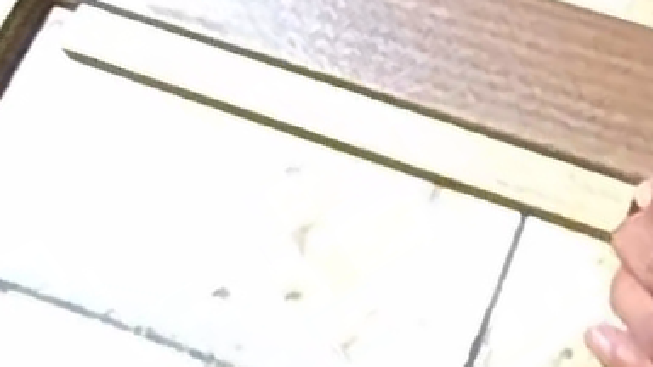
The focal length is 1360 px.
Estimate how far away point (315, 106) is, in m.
0.51
